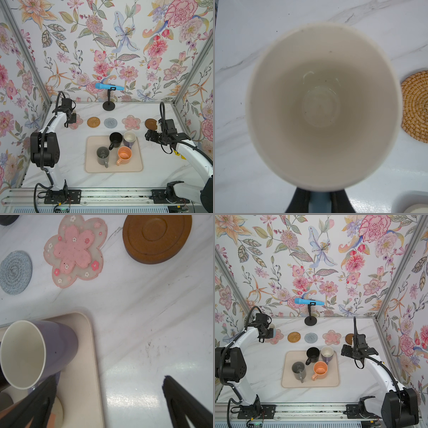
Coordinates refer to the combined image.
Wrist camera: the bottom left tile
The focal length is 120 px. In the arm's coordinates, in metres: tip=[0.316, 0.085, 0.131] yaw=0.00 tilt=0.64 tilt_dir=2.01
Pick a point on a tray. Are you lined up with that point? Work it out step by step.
Tray: pixel (85, 362)
Going straight down, the gripper lands at: (128, 353)
Error right in the image ~ -0.082 m
Error up in the image ~ -0.019 m
Image right, in the arm's axes = (cos(yaw), sin(yaw)) = (cos(0.00), sin(0.00)) = (1.000, 0.000)
Image up, in the arm's axes = (-sin(yaw), cos(yaw)) = (0.000, 1.000)
Move = error right * image right + error up * image up = -0.082 * (1.000, 0.000) + (-0.019) * (0.000, 1.000) = (-0.082, -0.019) m
Goal = tip + move = (0.316, 0.085) + (-0.082, -0.019) = (0.234, 0.066) m
Distance to move = sqrt((-0.082)**2 + (-0.019)**2) = 0.084 m
Lined up (within 0.02 m)? 0.084 >= 0.02, so no
